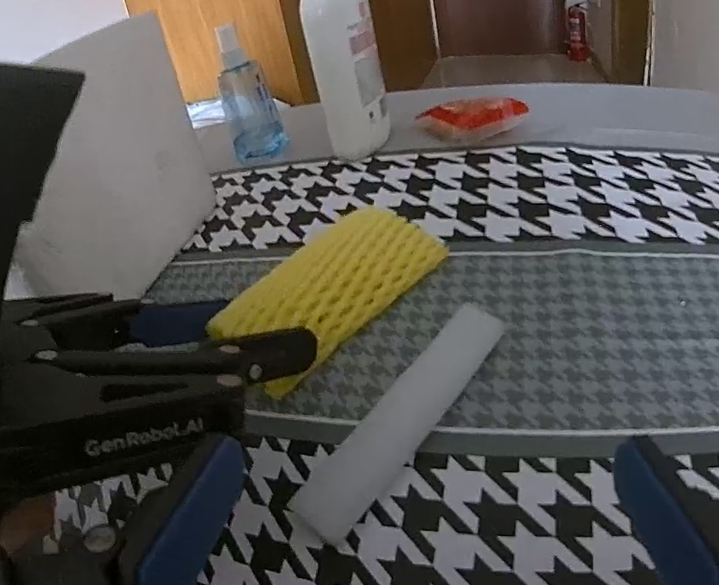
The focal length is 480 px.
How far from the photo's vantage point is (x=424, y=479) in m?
0.15

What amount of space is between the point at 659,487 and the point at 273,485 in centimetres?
13.0

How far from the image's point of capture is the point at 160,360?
135 millimetres

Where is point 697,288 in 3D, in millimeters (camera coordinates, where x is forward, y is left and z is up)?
(180, -156, 3)

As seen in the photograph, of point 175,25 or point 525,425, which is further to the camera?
point 175,25

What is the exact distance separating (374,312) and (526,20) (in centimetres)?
376.0

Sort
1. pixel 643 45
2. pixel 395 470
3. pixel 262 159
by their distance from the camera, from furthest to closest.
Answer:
pixel 643 45 > pixel 262 159 > pixel 395 470

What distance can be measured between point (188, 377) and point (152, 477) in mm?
75

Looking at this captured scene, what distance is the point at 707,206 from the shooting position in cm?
22.3

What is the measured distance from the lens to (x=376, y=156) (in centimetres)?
35.3

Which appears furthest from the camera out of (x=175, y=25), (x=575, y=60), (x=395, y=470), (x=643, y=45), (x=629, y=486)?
(x=575, y=60)

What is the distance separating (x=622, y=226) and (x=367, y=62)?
21.6 cm

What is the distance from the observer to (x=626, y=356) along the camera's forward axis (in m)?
0.16

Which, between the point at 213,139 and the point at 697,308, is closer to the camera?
the point at 697,308

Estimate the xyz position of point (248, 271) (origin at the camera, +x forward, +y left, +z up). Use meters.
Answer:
(0.272, 0.066, 0.012)

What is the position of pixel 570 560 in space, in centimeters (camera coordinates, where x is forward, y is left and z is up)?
(11.4, -6.1, -8.1)

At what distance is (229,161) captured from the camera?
425mm

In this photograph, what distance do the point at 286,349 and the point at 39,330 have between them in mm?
99

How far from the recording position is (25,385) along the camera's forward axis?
0.336 ft

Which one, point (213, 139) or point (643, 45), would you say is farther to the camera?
point (643, 45)

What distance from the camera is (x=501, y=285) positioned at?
0.21 m

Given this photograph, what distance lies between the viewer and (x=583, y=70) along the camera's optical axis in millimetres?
2737

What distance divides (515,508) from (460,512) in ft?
0.06
